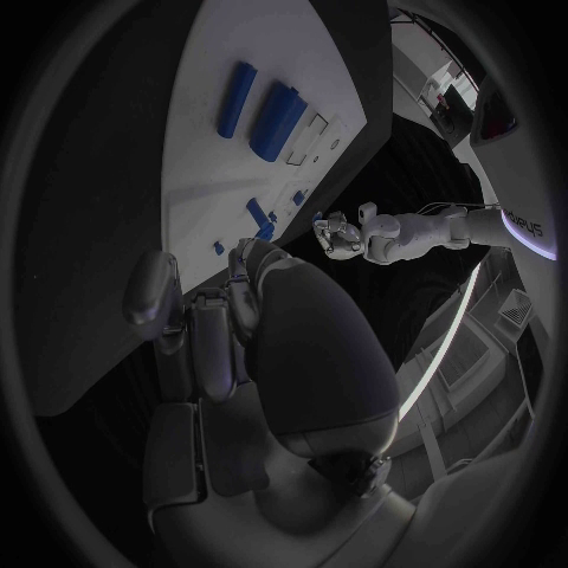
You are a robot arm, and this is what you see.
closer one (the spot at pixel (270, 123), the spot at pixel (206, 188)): the spot at pixel (270, 123)
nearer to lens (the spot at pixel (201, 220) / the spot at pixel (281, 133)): the spot at pixel (281, 133)
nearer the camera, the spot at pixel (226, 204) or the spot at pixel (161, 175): the spot at pixel (161, 175)
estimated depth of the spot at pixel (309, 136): 6.9 inches
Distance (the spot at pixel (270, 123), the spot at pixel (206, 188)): 3.3 inches
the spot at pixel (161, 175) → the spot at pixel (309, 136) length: 7.0 inches
